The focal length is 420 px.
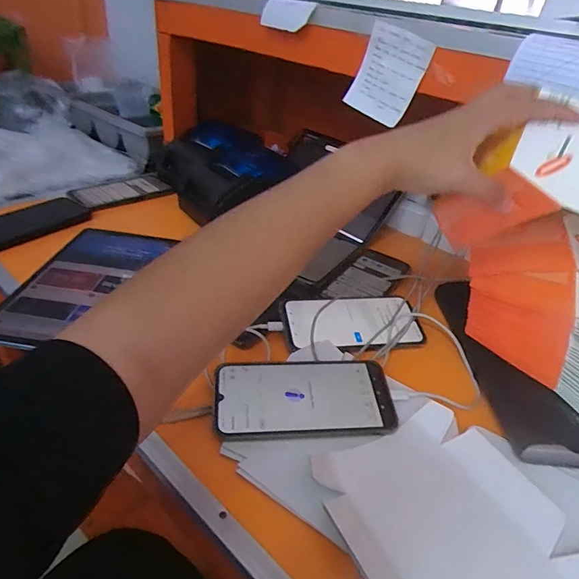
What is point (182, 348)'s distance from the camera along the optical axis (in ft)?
0.837

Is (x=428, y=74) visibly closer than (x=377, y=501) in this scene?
No

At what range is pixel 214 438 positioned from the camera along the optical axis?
0.361 metres

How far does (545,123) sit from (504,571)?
333mm

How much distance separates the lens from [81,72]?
3.389ft

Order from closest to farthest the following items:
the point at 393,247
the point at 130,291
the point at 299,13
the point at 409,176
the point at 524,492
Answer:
the point at 130,291
the point at 409,176
the point at 524,492
the point at 299,13
the point at 393,247

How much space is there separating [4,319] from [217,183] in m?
0.399

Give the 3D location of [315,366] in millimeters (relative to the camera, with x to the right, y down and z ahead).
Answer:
(26, 78, 420)

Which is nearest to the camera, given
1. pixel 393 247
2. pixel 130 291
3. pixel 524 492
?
pixel 130 291

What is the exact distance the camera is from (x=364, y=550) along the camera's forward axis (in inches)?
11.58

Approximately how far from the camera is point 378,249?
67.5 centimetres

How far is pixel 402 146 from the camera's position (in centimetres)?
30.4

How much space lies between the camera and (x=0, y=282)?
0.612 metres

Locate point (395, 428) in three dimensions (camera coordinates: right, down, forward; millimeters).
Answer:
(98, 128, 386)

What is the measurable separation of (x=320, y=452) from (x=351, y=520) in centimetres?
5.8

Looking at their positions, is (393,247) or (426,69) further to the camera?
(393,247)

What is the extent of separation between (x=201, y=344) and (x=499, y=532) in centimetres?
27.3

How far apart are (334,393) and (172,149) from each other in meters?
0.607

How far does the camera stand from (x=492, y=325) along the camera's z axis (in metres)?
0.448

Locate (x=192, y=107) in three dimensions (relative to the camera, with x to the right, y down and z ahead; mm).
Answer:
(-185, -348, 798)

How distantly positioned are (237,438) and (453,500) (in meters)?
0.185

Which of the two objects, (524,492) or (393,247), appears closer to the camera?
(524,492)

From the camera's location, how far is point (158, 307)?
246 millimetres
